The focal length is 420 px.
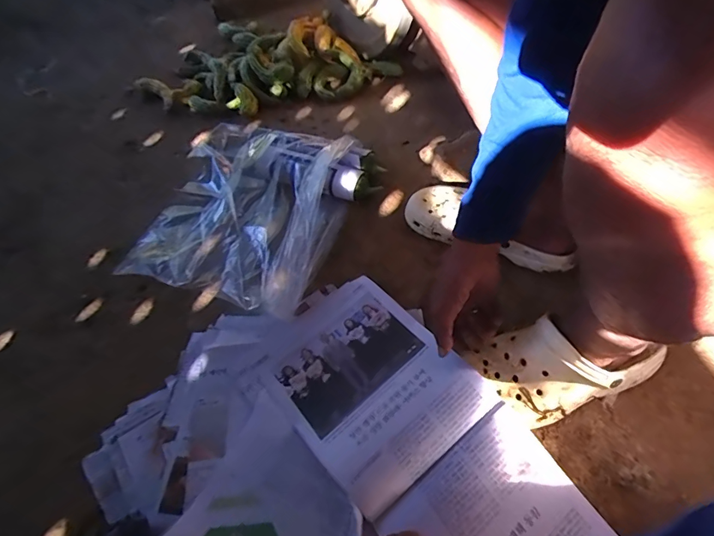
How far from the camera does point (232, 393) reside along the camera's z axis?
1.813 ft

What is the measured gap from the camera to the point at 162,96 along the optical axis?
3.121ft

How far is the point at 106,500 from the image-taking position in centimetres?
50.4

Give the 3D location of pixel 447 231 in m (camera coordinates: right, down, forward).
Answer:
(0.138, -0.055, 0.623)

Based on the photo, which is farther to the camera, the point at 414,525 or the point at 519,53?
the point at 414,525

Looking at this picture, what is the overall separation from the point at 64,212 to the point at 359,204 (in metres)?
0.512

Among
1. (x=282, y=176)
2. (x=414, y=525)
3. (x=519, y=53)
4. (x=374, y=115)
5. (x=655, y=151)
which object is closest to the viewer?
(x=655, y=151)

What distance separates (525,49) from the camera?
34.3 cm

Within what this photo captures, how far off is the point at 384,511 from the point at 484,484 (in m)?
0.109

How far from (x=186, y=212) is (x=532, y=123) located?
589 millimetres

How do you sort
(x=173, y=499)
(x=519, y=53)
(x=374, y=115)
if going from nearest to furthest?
1. (x=519, y=53)
2. (x=173, y=499)
3. (x=374, y=115)

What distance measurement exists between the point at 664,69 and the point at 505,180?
0.984 ft

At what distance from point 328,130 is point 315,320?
1.474ft

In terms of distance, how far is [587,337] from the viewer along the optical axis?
1.423ft

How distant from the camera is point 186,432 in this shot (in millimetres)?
532

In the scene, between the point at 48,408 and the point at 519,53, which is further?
the point at 48,408

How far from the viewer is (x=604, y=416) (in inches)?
18.90

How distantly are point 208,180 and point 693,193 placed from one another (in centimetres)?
78.1

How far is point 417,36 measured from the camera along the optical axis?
3.037 feet

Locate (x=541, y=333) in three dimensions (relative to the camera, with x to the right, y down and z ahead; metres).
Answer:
(0.210, 0.074, 0.457)

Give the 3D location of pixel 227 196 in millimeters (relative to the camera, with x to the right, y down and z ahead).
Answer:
(-214, -120, 732)

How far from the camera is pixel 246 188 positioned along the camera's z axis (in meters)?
0.761

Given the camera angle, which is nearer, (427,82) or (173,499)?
(173,499)
